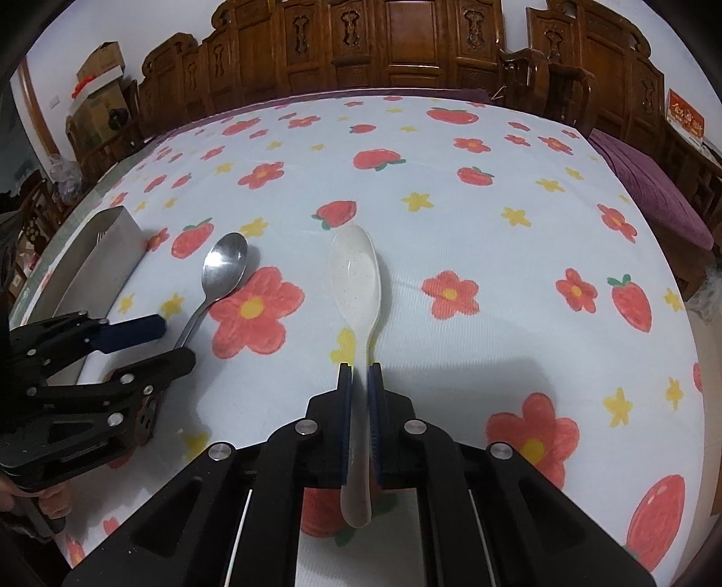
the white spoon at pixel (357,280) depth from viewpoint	0.163 m.
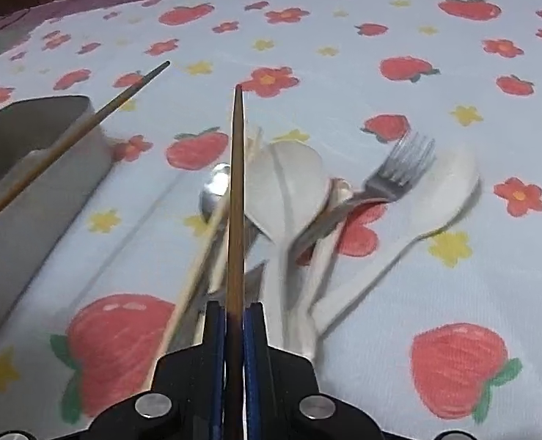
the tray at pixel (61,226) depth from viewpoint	0.290 m.
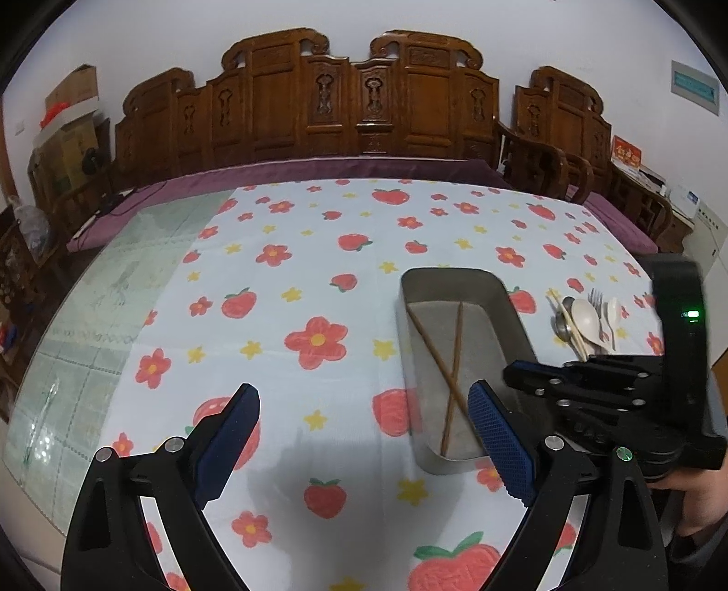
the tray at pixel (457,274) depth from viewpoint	0.318 m.
